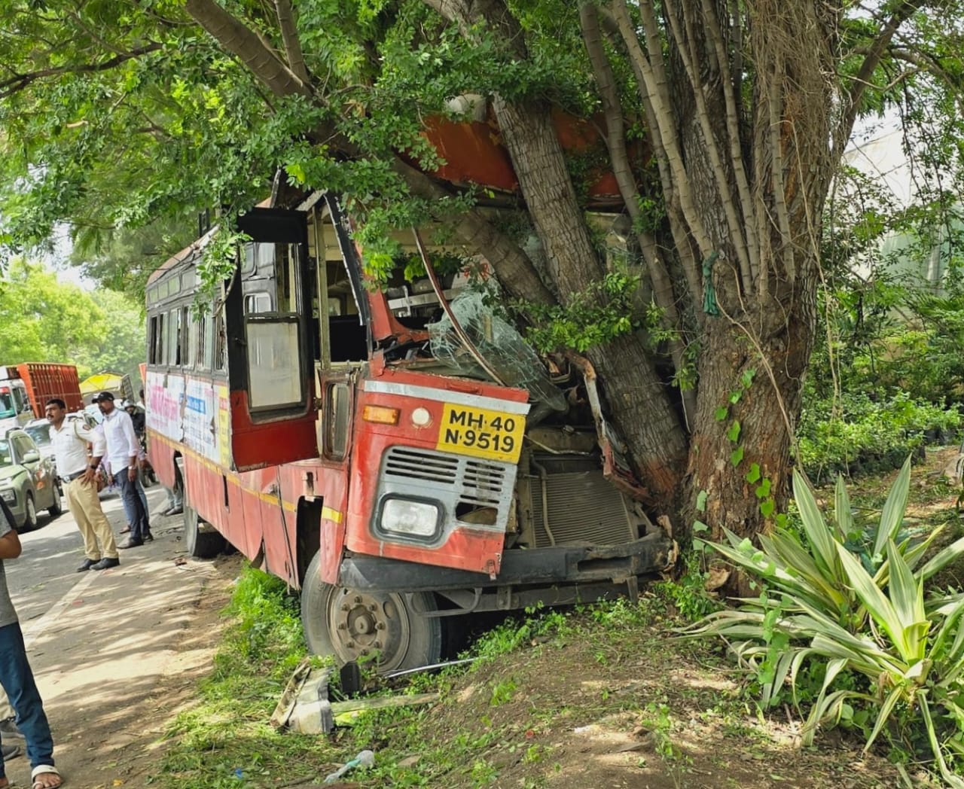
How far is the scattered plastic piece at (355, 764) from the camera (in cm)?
438.3
